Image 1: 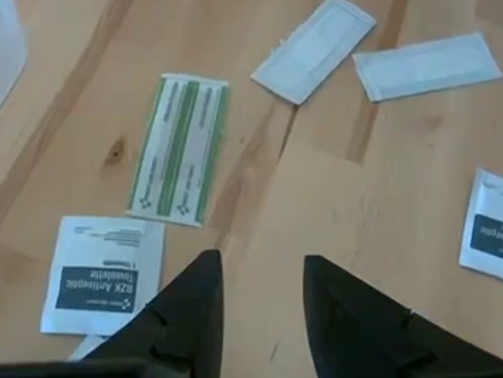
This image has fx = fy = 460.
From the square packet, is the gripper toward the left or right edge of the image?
right
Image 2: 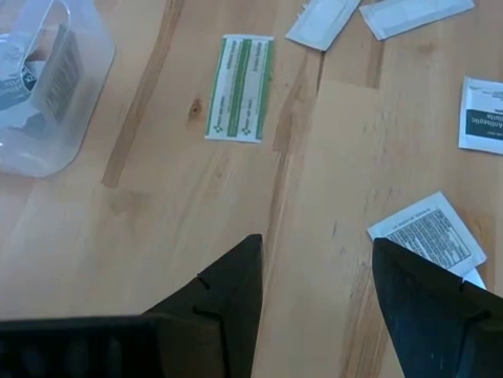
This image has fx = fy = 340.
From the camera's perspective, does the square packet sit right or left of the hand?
right
